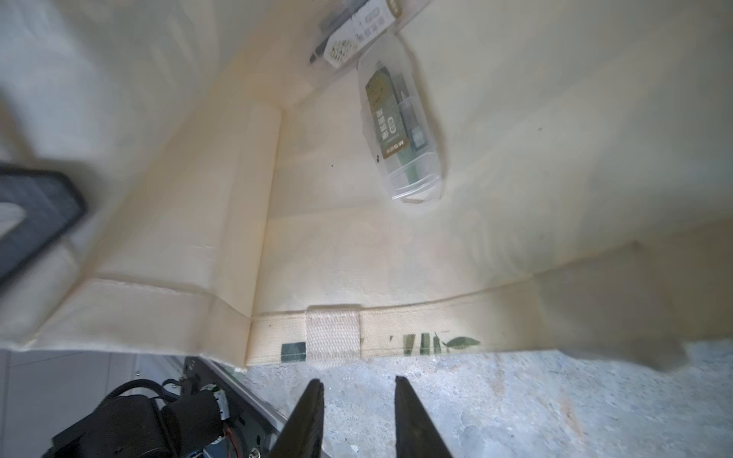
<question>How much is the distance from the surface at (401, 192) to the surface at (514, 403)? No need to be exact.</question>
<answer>16 cm</answer>
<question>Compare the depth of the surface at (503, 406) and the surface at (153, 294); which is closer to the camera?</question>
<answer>The surface at (153, 294)</answer>
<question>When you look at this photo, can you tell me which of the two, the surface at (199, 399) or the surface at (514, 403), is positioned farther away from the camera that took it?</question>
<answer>The surface at (199, 399)</answer>
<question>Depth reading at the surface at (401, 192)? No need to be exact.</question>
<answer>19 cm</answer>
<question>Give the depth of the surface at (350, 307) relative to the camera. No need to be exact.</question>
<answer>19 cm</answer>
